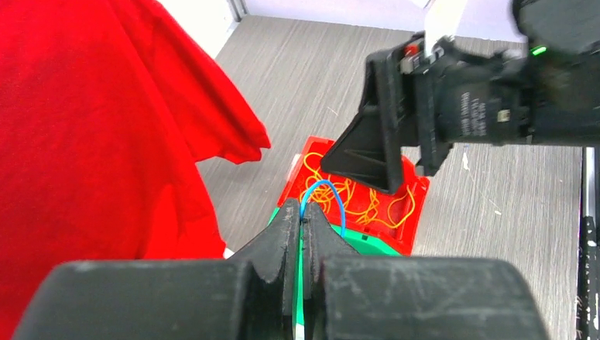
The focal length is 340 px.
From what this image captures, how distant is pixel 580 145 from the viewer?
19.3 centimetres

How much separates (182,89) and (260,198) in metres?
0.239

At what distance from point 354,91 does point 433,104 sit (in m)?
0.418

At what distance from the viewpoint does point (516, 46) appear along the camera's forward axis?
0.611 metres

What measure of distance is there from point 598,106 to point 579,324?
1.165ft

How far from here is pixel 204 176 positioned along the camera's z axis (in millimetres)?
593

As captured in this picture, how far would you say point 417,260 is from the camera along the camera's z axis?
0.114ft

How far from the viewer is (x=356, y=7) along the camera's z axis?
0.701 metres

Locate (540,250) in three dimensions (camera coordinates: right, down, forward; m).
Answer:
(0.312, 0.104, 0.425)

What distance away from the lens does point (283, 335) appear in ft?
0.217

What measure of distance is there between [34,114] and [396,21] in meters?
0.644

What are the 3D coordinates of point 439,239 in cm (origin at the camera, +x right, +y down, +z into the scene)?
(19.2, 9.6, 45.8)

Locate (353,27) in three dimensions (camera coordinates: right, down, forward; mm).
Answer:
(116, -308, 716)

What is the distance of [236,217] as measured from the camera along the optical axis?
0.538 m

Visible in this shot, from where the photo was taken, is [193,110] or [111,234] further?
[111,234]

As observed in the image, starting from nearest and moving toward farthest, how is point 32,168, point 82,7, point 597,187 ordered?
point 82,7 → point 32,168 → point 597,187

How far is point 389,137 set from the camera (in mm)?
225

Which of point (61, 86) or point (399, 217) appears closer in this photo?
point (61, 86)

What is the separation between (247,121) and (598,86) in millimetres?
347

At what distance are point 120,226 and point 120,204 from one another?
1.41 inches

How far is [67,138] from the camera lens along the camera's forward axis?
31.4cm

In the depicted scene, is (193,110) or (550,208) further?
(550,208)

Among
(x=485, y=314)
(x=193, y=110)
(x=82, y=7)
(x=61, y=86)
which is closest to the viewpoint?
(x=485, y=314)
